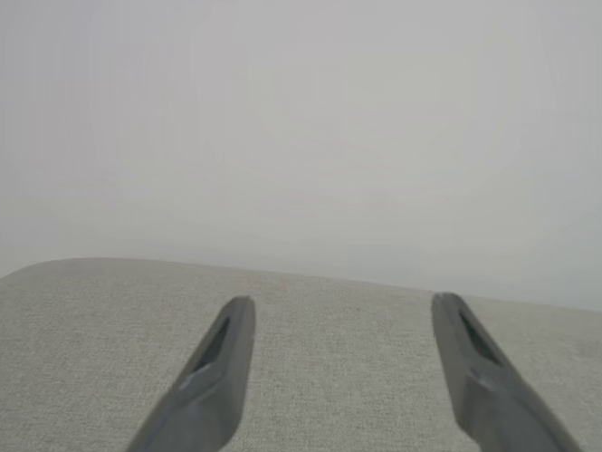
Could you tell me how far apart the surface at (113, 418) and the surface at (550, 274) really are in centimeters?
57.1 cm

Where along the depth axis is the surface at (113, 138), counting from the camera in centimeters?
54.3 cm

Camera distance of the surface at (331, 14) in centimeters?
47.8 cm

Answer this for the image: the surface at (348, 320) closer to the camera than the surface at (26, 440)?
no

